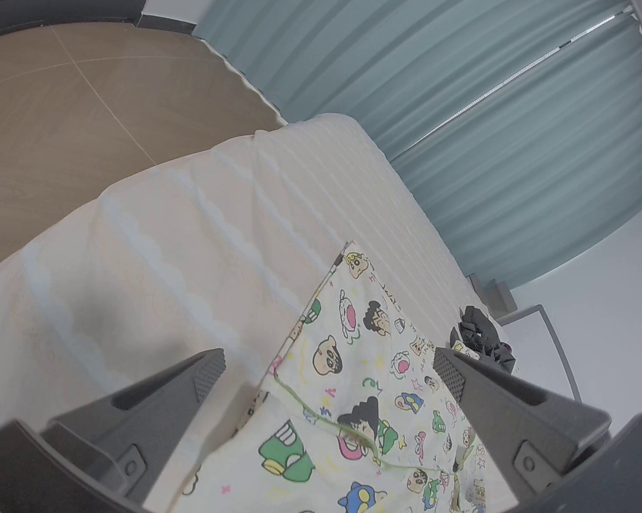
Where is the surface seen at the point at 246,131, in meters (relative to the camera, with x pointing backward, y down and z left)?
(-1.084, -0.663, 0.404)

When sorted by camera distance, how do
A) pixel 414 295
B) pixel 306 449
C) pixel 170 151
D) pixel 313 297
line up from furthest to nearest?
1. pixel 170 151
2. pixel 414 295
3. pixel 313 297
4. pixel 306 449

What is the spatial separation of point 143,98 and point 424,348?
4.076 ft

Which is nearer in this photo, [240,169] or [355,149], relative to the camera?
[240,169]

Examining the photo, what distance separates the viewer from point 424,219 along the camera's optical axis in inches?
43.84

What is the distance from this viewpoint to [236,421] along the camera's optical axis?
0.442ft

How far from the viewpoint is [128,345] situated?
0.110 m

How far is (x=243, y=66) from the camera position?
1.241 metres

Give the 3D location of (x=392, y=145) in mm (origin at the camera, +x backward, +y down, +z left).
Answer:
(-1293, -698, -448)

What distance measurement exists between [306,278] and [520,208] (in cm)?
180.1

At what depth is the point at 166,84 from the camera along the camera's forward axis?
0.767 m

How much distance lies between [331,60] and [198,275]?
1.522 metres

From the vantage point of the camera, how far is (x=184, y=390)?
0.212 feet

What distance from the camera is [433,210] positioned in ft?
4.869

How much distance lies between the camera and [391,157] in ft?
4.402

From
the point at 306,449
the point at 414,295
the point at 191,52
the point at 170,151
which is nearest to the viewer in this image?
the point at 306,449

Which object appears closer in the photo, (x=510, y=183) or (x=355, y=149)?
(x=355, y=149)

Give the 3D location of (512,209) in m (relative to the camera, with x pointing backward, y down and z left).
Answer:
(-1.297, -0.322, -1.374)

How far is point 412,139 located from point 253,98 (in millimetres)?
1092

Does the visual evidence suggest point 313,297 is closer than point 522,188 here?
Yes

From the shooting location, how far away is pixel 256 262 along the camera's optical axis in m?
0.219

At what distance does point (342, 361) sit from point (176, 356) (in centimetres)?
16.5

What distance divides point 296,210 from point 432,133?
1326 millimetres
